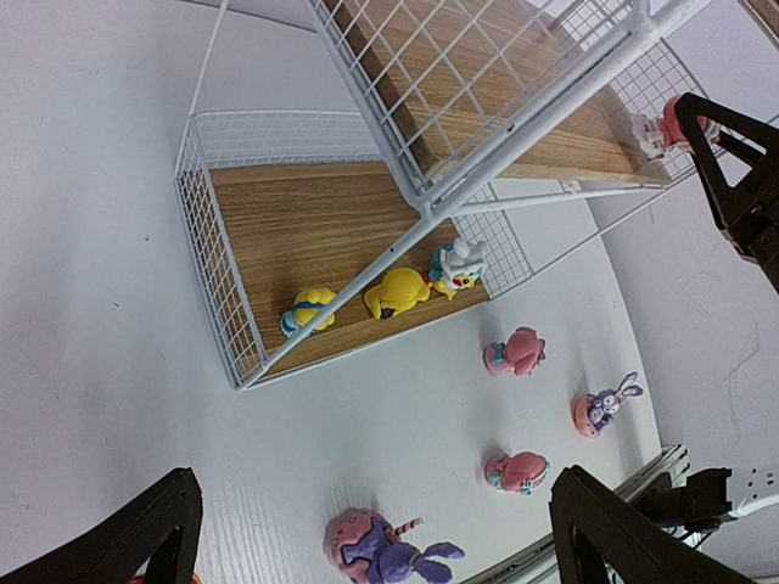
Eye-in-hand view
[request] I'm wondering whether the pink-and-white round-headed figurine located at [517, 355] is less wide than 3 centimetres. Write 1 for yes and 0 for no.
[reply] 0
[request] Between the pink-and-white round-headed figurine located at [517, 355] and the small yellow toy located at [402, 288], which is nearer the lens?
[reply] The small yellow toy.
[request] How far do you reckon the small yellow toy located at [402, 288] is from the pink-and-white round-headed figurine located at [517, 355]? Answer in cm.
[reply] 15.8 centimetres.
